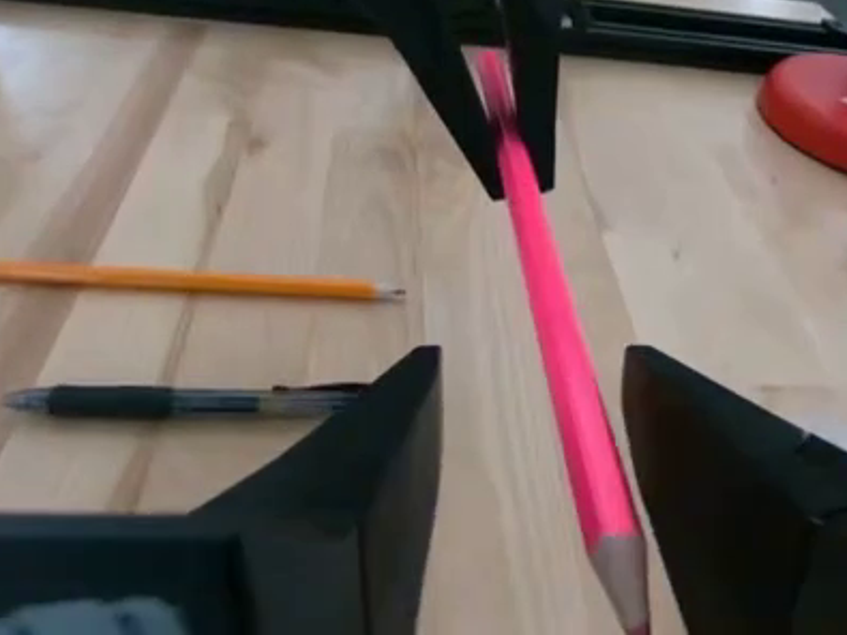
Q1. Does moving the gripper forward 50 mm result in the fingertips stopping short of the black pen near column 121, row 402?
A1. yep

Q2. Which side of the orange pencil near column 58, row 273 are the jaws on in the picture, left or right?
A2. right

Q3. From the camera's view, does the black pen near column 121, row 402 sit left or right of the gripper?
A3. left

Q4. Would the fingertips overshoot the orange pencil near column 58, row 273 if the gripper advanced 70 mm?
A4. nope

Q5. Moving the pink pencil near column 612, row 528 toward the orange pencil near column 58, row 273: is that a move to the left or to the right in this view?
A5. left

